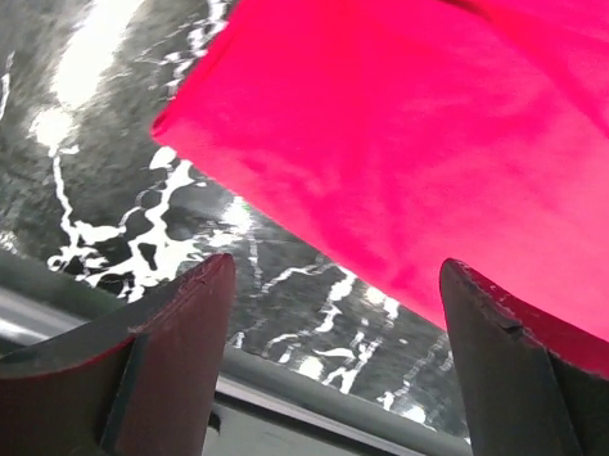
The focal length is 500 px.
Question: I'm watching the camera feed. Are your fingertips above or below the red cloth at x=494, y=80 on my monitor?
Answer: below

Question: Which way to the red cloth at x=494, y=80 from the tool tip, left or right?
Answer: right

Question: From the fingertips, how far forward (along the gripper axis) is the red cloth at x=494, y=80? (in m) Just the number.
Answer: 0.106

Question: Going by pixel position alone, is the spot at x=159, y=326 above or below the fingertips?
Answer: below

